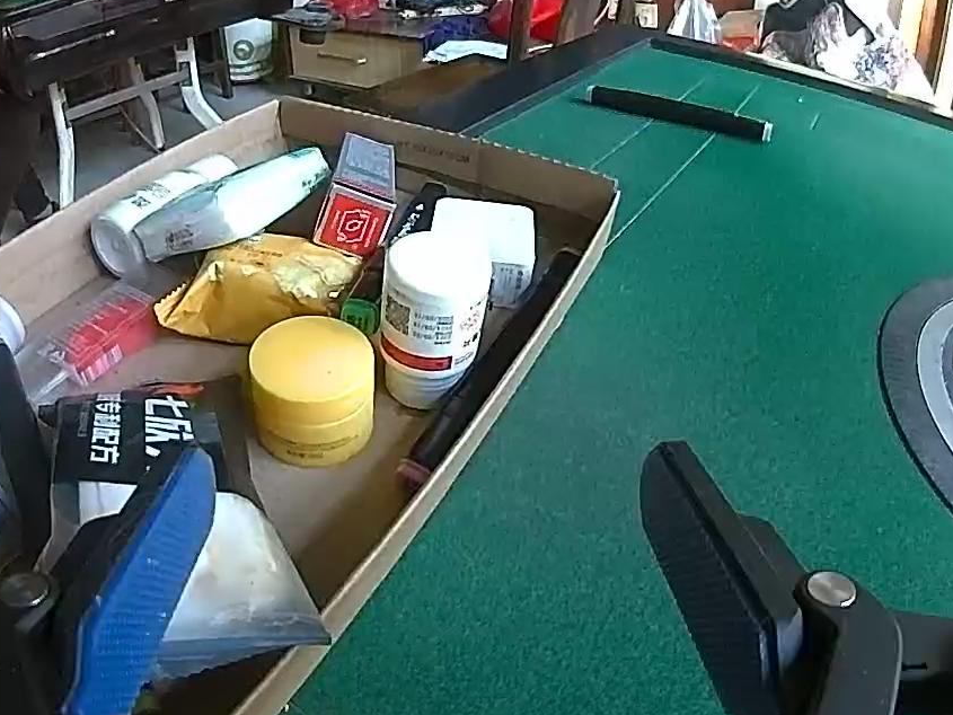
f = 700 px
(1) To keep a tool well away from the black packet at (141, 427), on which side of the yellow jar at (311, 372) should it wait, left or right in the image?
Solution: right
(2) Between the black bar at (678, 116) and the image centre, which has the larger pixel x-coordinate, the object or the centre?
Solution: the object
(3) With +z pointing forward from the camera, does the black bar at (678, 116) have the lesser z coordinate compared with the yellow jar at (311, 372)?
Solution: no
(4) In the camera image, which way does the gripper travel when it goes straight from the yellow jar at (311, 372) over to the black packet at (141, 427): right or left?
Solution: left
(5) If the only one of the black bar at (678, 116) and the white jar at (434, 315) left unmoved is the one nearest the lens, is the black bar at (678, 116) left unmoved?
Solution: no
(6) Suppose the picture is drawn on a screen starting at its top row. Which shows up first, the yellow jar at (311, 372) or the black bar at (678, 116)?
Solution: the black bar
